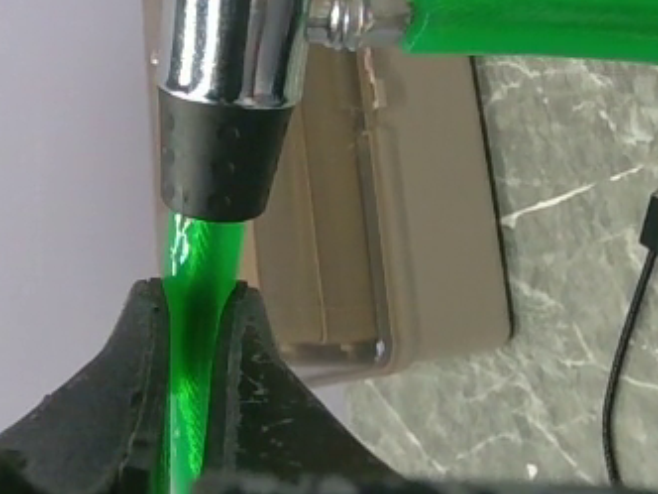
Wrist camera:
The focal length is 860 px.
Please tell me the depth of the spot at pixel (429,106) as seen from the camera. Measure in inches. The range from the camera to the spot at pixel (429,106) is 24.9 inches.
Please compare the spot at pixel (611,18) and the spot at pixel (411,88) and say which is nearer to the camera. Of the two, the spot at pixel (611,18) and the spot at pixel (411,88), the one nearest the camera is the spot at pixel (611,18).
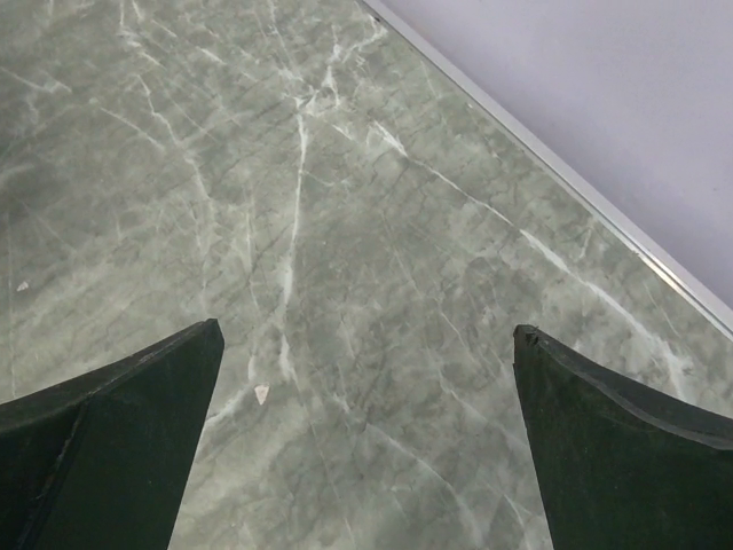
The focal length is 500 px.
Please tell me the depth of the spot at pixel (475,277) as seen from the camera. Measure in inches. The range from the camera to the spot at pixel (475,277) is 9.9 inches.
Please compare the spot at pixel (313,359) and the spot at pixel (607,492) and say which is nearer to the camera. Of the two, the spot at pixel (313,359) and the spot at pixel (607,492), the one nearest the camera is the spot at pixel (607,492).
